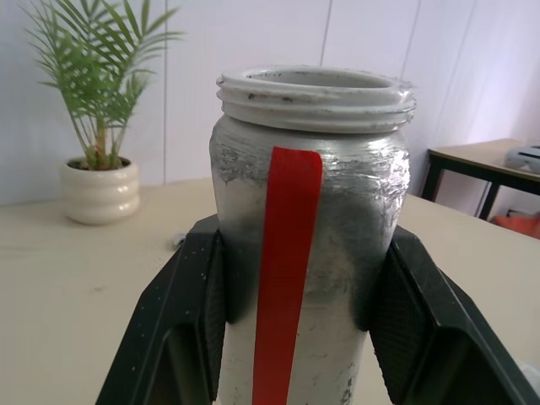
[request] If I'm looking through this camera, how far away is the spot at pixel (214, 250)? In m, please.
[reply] The camera is 0.073 meters from the spot at pixel (214, 250).
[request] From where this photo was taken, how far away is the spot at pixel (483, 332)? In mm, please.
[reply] About 61 millimeters from the camera.
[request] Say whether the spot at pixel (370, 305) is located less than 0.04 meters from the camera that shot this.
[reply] No
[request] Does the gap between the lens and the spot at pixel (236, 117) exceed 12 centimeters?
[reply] No
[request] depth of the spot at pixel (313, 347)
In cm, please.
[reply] Depth: 7.7 centimeters.
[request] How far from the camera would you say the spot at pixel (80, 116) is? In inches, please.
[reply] Its depth is about 18.0 inches.
